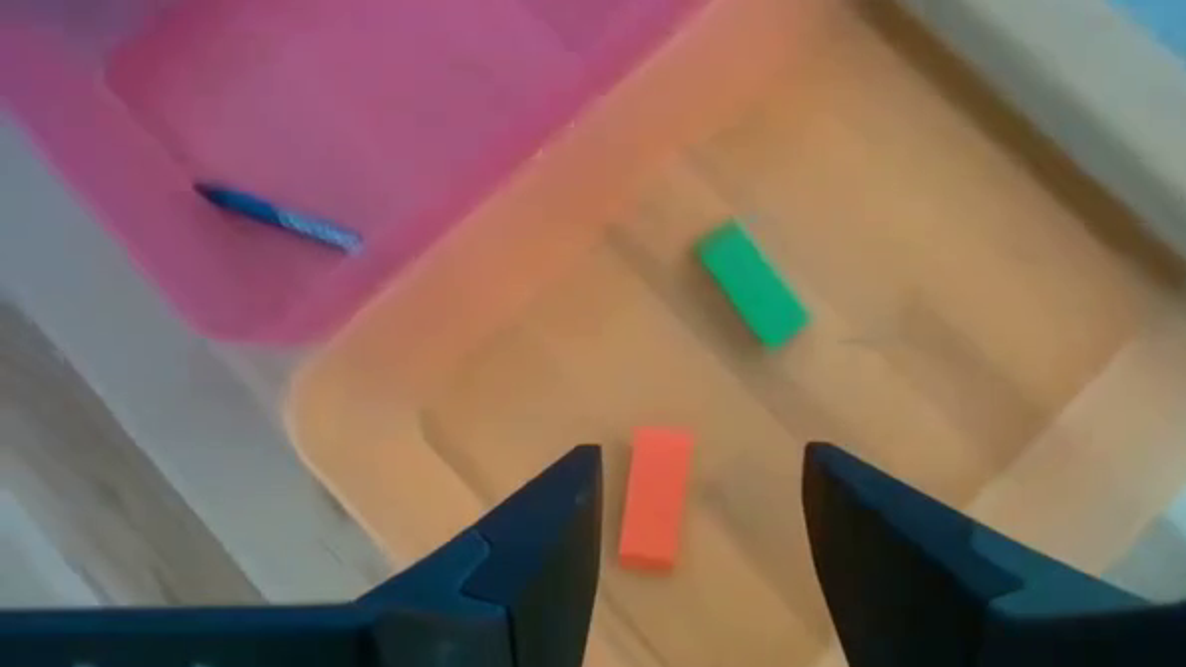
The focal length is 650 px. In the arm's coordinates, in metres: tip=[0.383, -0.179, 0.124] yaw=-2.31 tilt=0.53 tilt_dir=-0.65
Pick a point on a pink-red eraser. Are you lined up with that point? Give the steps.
Pink-red eraser: pixel (654, 496)
Going straight down, the gripper lands at: (695, 471)
Gap right in the picture ≈ -0.015 m
Gap up in the picture ≈ -0.008 m
Picture right, in the arm's axes = (cos(yaw), sin(yaw)) = (cos(-2.31), sin(-2.31)) = (-0.674, -0.739)
Picture up, in the arm's axes = (-sin(yaw), cos(yaw)) = (0.739, -0.674)
Move = gap right · picture right + gap up · picture up = -0.015 · (-0.674, -0.739) + (-0.008) · (0.739, -0.674) = (0.004, 0.016) m
Target = tip + move = (0.383, -0.179) + (0.004, 0.016) = (0.387, -0.163) m
Length of the move = √(0.004² + 0.016²) = 0.016 m
Lined up (within 0.02 m)? 0.016 < 0.02, so yes
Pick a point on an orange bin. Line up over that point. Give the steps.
Orange bin: pixel (937, 379)
Going straight down, the gripper lands at: (695, 471)
Gap right in the picture ≈ 0.090 m
Gap up in the picture ≈ 0.035 m
Picture right, in the arm's axes = (cos(yaw), sin(yaw)) = (cos(-2.31), sin(-2.31)) = (-0.674, -0.739)
Picture up, in the arm's axes = (-sin(yaw), cos(yaw)) = (0.739, -0.674)
Move = gap right · picture right + gap up · picture up = 0.090 · (-0.674, -0.739) + 0.035 · (0.739, -0.674) = (-0.035, -0.090) m
Target = tip + move = (0.383, -0.179) + (-0.035, -0.090) = (0.348, -0.269) m
Length of the move = √((-0.035)² + (-0.090)²) = 0.097 m
Lined up before moving (within 0.02 m)? 0.097 ≥ 0.02, so no
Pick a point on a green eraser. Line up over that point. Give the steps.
Green eraser: pixel (754, 283)
Going straight down, the gripper lands at: (695, 471)
Gap right in the picture ≈ 0.022 m
Gap up in the picture ≈ 0.068 m
Picture right, in the arm's axes = (cos(yaw), sin(yaw)) = (cos(-2.31), sin(-2.31)) = (-0.674, -0.739)
Picture up, in the arm's axes = (-sin(yaw), cos(yaw)) = (0.739, -0.674)
Move = gap right · picture right + gap up · picture up = 0.022 · (-0.674, -0.739) + 0.068 · (0.739, -0.674) = (0.035, -0.062) m
Target = tip + move = (0.383, -0.179) + (0.035, -0.062) = (0.418, -0.241) m
Length of the move = √(0.035² + (-0.062)²) = 0.071 m
Lined up before moving (within 0.02 m)? 0.071 ≥ 0.02, so no
